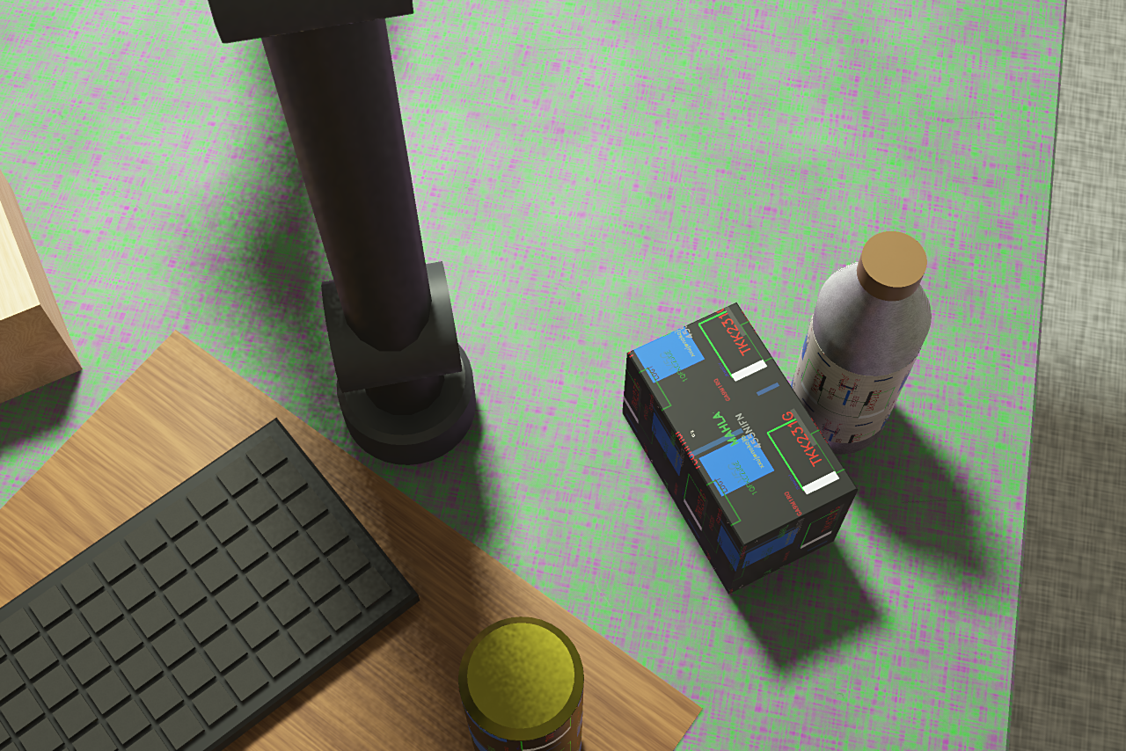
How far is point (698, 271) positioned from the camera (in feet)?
2.82

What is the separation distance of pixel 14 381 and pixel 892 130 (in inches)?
21.10

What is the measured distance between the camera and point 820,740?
737 millimetres

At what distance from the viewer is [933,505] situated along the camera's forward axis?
0.79 metres

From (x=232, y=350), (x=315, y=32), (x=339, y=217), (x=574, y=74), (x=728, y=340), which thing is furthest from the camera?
(x=574, y=74)

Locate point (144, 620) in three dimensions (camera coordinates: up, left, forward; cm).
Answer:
(-12.5, 21.3, 74.7)

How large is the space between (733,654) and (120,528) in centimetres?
32.7

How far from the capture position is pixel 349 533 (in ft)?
2.53

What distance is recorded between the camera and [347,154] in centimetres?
54.2

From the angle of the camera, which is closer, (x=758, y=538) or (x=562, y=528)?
(x=758, y=538)

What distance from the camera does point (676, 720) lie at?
741 mm

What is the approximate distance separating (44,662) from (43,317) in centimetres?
17.9

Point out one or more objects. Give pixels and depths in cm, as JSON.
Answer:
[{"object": "bottle", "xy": [864, 341], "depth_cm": 70.0}, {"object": "box", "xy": [734, 447], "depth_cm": 72.7}]

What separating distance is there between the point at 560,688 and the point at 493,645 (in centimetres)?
3.4

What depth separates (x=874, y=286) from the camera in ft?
2.21

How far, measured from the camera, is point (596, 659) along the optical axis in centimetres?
75.5

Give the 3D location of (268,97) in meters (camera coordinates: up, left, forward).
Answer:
(0.173, 0.183, 0.915)

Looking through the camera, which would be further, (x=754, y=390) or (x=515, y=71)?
(x=515, y=71)
